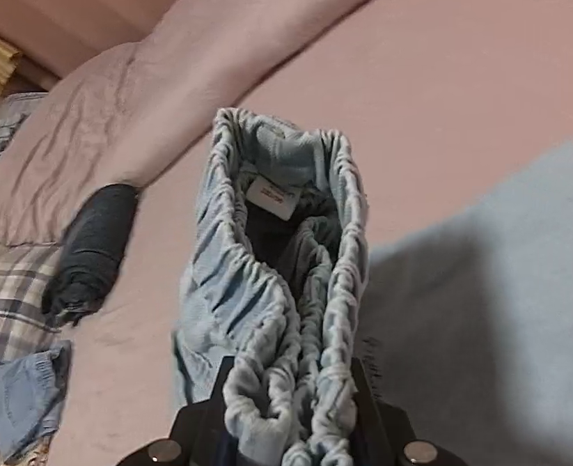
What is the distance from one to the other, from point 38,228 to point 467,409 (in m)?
1.034

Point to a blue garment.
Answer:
(26, 393)

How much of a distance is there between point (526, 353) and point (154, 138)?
62.7 cm

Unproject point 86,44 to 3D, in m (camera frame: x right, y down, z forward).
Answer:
(-0.738, -0.706, 1.355)

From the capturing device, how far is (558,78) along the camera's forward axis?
0.183 meters

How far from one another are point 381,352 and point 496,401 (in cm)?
6.4

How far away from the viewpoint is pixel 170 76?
0.714 metres

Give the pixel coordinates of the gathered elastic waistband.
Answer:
[287,295]

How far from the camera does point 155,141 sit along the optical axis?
2.143 feet

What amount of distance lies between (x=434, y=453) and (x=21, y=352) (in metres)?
0.872

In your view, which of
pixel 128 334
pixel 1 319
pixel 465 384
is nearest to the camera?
pixel 465 384

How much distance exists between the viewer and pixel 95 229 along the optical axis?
63.6cm

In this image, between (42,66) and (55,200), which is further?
(42,66)

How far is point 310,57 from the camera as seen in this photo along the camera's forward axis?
0.456 metres

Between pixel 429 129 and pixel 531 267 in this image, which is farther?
pixel 429 129

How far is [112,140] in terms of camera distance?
3.021 ft

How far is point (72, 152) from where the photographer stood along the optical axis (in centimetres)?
99.3

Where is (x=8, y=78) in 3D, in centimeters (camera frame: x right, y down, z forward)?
(-107.7, -61.6, 132.6)

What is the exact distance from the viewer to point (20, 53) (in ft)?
4.313
